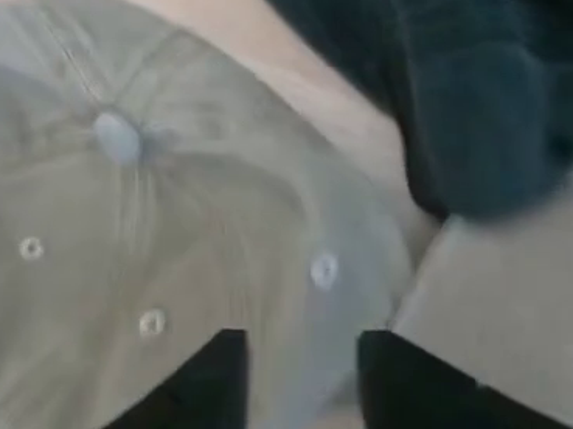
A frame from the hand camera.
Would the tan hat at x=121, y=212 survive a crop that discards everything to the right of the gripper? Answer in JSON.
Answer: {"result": "yes"}
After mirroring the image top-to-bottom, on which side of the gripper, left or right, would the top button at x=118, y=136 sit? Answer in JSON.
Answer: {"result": "left"}
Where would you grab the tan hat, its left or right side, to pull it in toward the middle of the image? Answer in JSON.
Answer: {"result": "right"}
